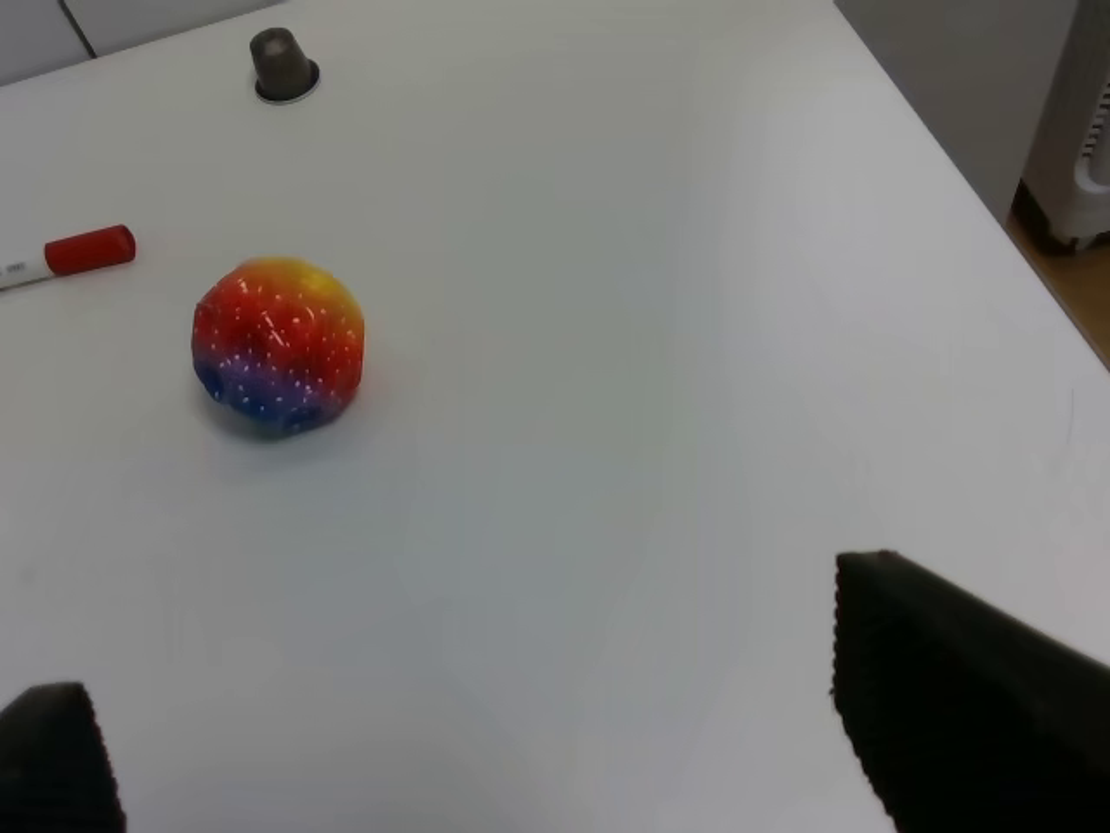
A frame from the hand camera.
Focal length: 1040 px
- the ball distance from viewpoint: 15 inches.
